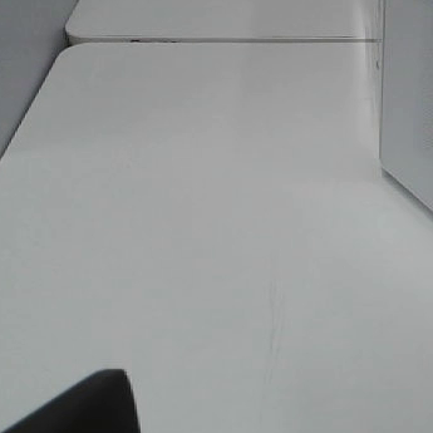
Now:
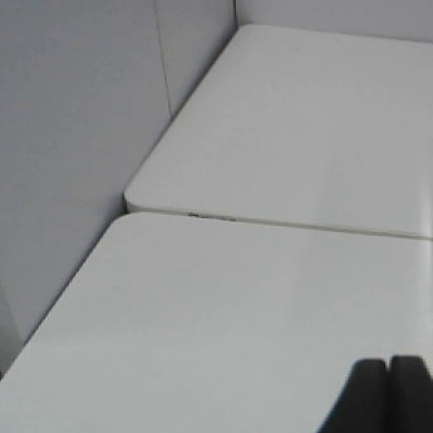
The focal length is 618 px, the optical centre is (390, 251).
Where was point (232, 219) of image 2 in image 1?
[172, 40]
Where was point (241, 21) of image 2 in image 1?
out of view
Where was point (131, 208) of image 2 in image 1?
[73, 41]
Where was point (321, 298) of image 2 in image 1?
[266, 98]
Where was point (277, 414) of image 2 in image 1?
[237, 189]
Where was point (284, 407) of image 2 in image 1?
[242, 184]
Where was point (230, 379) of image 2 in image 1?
[191, 168]
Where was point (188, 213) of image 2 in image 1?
[130, 40]
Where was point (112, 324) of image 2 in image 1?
[75, 136]
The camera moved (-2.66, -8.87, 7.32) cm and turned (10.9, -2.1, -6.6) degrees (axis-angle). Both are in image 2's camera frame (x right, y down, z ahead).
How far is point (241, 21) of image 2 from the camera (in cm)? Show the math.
In image 1: out of view, so can't triangulate
Estimated depth ≈ 107.1 cm
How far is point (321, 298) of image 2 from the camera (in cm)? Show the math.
In image 1: (266, 98)
Lens distortion: small
With the camera's turn undone = (266, 98) rotated by (-10.9, 2.1, 6.6) degrees = (304, 208)
Parallax in y = 208 − 298 = -90 px
Pixels from centre = 208 − 251 = -43 px
Depth = (focal length × move down − pixels from centre × move ahead) / parallax = (618 × (-8.87) − (-43) × 7.32) / (-90) = (-5481.66 − (-314.76)) / (-90) = -5166.9 / (-90) = 57.4 cm
